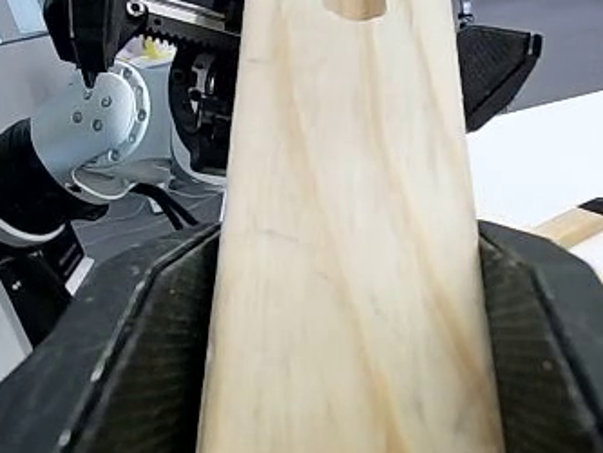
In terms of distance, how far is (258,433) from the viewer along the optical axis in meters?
0.07

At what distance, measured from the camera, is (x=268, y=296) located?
0.08 metres

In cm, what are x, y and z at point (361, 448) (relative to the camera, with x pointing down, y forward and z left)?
(2.7, 6.8, -0.7)

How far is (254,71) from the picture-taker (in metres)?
0.09

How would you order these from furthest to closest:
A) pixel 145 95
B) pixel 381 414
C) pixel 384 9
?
pixel 145 95 → pixel 384 9 → pixel 381 414

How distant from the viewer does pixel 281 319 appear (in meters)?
0.07

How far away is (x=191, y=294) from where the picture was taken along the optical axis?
0.254ft

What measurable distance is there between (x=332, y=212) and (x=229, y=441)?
0.03m

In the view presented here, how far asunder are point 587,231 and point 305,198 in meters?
0.36

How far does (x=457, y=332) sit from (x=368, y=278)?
1.4 centimetres

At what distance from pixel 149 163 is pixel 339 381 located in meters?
0.22

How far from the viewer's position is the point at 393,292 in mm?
75

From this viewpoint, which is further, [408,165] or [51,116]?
[51,116]

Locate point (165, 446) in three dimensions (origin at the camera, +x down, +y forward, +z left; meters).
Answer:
(0.026, 0.068, 0.016)

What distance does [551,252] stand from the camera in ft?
0.23

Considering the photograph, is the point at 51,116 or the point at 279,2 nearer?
the point at 279,2

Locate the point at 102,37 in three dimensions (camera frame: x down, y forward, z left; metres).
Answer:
(-0.067, 0.201, 0.070)

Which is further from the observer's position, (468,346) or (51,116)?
(51,116)

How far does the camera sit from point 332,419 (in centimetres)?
6.9

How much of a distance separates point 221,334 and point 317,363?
0.01 m

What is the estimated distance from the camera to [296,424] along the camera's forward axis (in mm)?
69

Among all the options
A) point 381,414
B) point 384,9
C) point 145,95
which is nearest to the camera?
point 381,414
